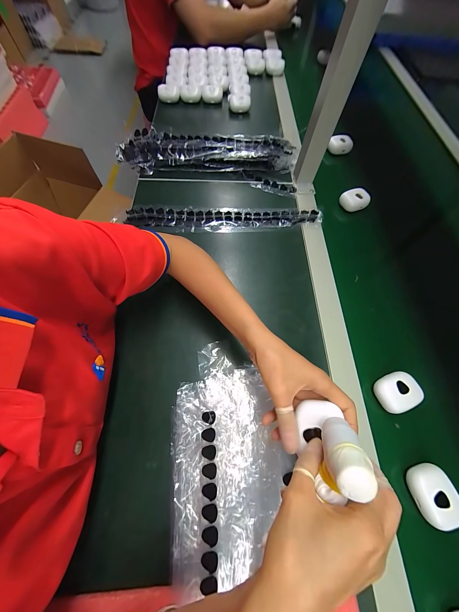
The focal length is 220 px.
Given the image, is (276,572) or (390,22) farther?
(390,22)

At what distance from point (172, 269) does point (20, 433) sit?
0.736ft

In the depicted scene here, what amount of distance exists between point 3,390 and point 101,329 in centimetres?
15.3

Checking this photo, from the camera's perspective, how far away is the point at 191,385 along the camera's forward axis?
321mm

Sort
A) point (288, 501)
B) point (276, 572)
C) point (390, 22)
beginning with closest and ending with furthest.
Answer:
1. point (276, 572)
2. point (288, 501)
3. point (390, 22)

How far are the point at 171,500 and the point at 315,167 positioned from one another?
0.630 m

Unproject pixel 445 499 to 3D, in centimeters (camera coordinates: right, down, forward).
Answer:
(24.9, 22.2, 25.8)

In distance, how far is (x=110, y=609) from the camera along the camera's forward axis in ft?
0.719

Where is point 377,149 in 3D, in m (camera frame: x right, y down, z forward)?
(0.624, -0.661, 0.946)

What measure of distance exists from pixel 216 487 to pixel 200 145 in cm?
60.4

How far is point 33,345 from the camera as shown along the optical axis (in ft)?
0.580

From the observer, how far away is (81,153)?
88.8 centimetres

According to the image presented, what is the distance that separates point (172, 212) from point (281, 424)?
0.417m

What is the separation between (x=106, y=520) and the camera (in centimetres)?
25.8

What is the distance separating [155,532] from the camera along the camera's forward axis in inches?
10.00

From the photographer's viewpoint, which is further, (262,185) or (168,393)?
(262,185)

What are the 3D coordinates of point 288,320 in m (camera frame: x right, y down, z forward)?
(0.097, 0.024, 0.366)

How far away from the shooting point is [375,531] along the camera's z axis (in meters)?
0.139

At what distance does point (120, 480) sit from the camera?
10.75 inches

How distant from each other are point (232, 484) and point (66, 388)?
8.44 inches

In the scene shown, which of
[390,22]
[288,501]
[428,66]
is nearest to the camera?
[288,501]

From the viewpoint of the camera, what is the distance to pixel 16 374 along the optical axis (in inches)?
6.12

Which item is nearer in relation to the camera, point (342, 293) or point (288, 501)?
point (288, 501)
